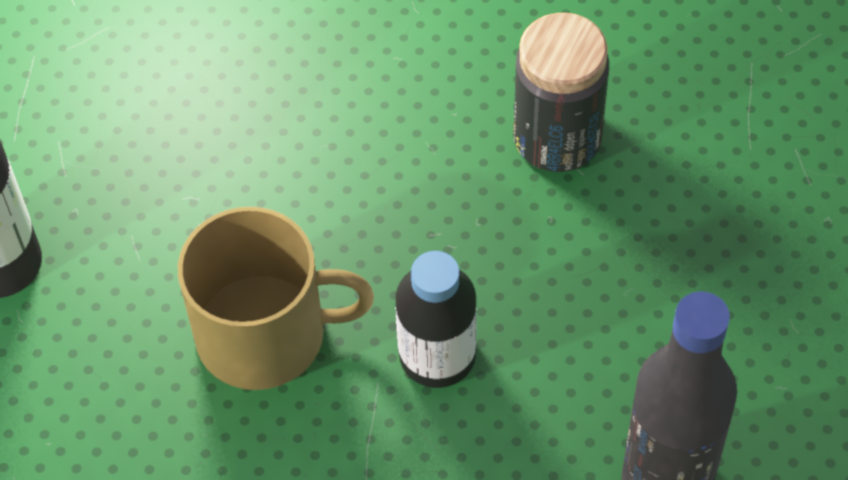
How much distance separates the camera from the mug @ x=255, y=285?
1.39 m
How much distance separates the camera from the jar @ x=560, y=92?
1.35 m
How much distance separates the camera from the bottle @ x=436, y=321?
1.28 m
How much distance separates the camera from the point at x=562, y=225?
1.42 m
